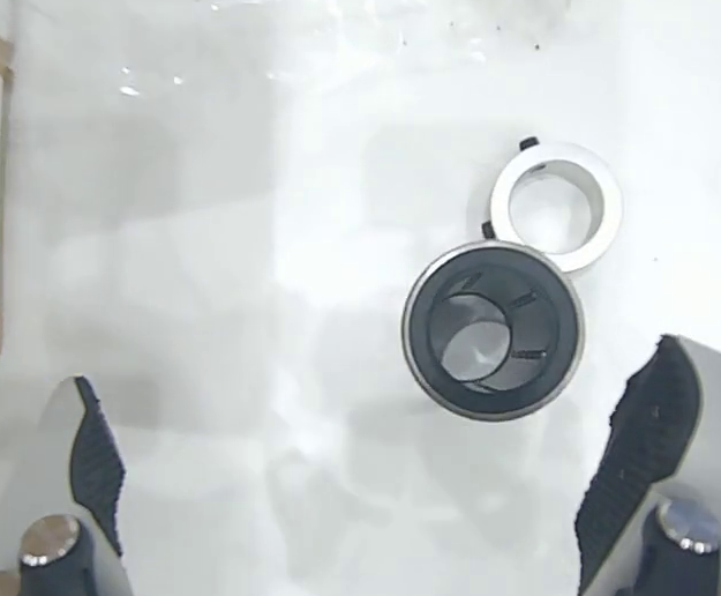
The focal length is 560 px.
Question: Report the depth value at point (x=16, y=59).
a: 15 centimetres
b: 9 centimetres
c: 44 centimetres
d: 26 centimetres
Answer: d

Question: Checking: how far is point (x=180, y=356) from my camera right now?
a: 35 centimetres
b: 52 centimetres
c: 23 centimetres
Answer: c

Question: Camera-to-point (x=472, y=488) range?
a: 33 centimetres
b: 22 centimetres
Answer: b

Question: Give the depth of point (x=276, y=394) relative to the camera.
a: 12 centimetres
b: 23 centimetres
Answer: b

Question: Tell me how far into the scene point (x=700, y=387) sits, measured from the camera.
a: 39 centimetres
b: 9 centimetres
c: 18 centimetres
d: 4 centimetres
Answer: b

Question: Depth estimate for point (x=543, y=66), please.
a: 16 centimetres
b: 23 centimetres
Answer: b

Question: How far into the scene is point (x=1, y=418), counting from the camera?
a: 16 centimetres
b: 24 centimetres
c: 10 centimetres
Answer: b

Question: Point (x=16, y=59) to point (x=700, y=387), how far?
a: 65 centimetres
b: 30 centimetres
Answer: b

